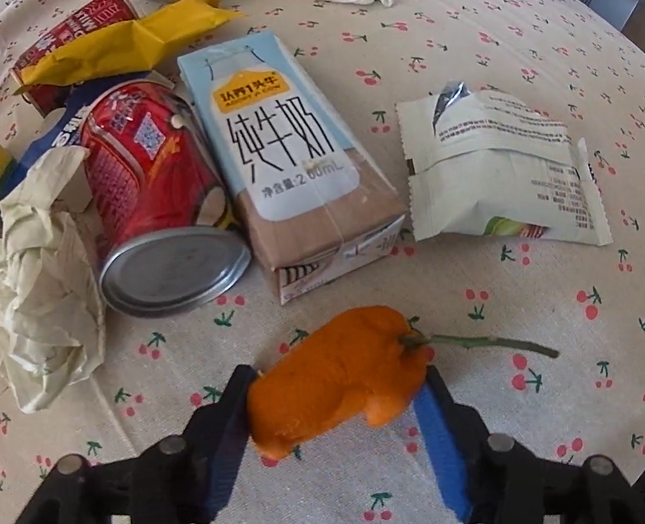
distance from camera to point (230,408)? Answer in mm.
92 mm

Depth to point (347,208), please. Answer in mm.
107 mm

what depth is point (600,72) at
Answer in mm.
195 mm

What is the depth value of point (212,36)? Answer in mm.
192 mm

